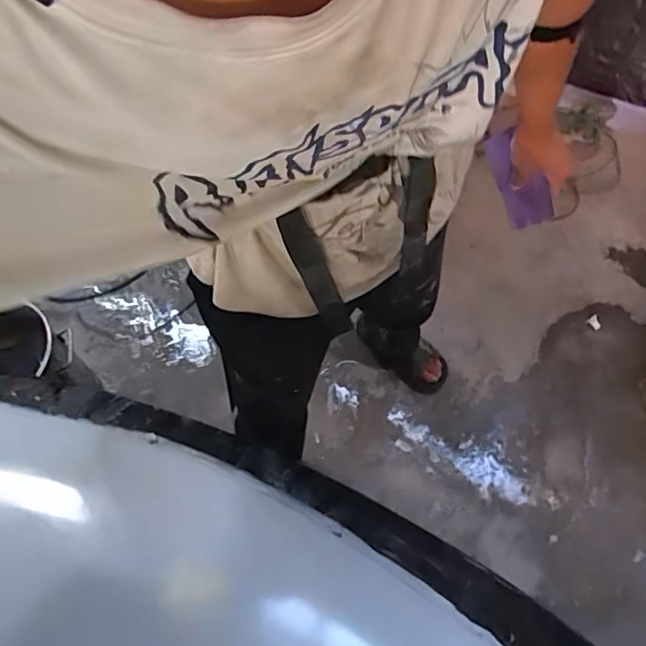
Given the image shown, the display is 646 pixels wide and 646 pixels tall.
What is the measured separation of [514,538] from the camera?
1.259 meters

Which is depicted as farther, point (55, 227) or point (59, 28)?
point (55, 227)

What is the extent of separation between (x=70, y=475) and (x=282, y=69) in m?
0.540

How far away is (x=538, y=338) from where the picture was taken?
149.7 centimetres

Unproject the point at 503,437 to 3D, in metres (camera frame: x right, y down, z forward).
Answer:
(0.474, 0.299, 1.377)

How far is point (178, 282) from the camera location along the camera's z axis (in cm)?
163.4

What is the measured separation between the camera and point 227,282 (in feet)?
1.963

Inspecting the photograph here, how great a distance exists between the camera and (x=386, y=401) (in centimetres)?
144.6

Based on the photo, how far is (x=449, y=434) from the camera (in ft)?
4.541

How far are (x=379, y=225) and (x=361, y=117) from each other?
23.8cm

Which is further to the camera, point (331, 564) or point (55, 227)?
point (331, 564)

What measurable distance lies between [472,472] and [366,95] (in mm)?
1219

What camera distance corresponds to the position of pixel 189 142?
27.4 centimetres

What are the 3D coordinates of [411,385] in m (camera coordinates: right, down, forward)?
(0.240, 0.169, 1.436)

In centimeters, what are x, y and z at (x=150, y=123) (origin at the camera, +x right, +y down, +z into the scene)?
(-8.0, -9.3, 25.4)

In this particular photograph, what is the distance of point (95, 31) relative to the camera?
0.683 feet

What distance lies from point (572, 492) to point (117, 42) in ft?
4.595

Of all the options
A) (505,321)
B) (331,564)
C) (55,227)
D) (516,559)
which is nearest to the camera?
(55,227)

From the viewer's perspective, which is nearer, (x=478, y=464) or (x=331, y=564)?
(x=331, y=564)

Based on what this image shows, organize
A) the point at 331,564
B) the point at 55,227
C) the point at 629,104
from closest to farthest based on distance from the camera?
the point at 55,227
the point at 331,564
the point at 629,104

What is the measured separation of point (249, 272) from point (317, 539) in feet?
1.112

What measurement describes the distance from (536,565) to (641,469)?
1.275ft

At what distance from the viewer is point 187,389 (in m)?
1.679
